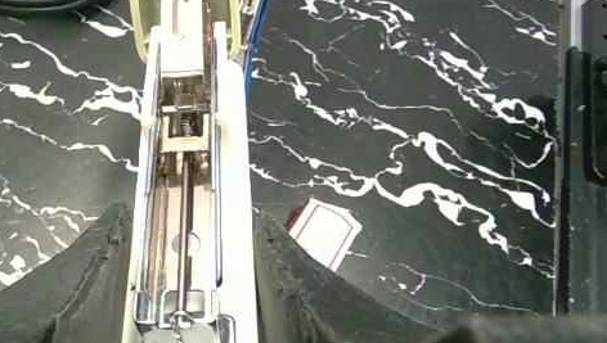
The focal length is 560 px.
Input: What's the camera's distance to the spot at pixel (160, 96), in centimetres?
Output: 14.4 centimetres
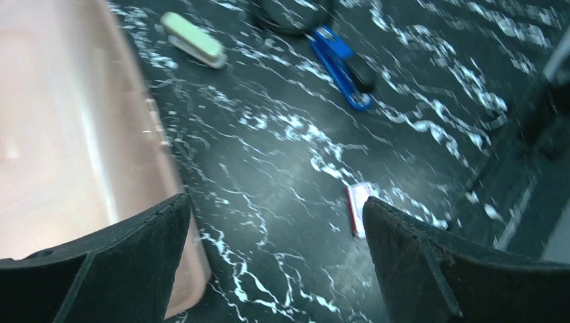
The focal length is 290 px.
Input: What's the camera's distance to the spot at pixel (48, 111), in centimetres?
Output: 25.1 centimetres
